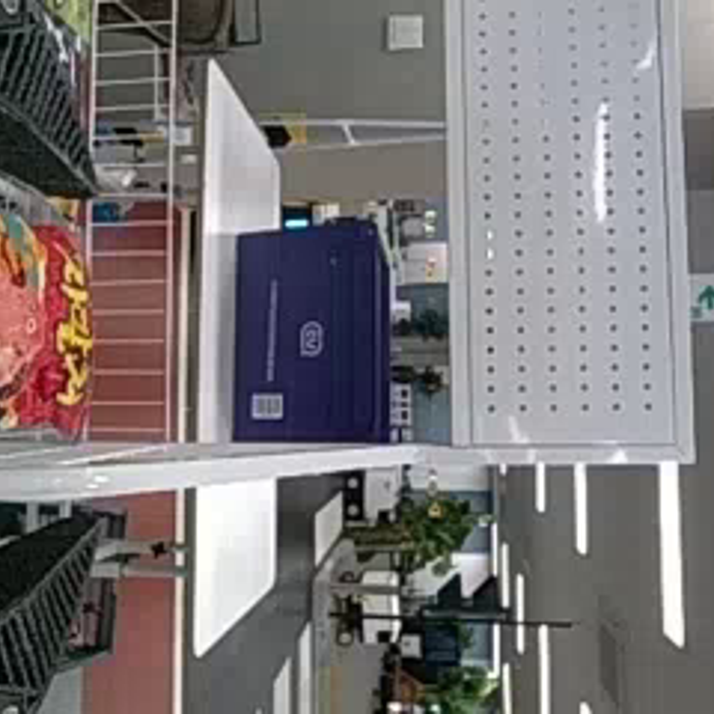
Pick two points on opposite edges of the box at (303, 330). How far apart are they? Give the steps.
True size ≈ 33.4 cm
Endpoints: (238, 329), (387, 332)
Size in pixels = sqrt((387 - 238)^2 + (332 - 329)^2) = 149 px
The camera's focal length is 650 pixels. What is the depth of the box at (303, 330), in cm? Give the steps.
Distance from the camera = focal length * true size / size in pixels = 650 * 33.4 / 149 = 145.7 cm
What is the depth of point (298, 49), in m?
2.351
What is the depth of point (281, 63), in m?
2.356
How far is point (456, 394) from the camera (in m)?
0.534
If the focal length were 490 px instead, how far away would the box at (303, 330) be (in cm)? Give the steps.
Distance from the camera = focal length * true size / size in pixels = 490 * 33.4 / 149 = 109.8 cm
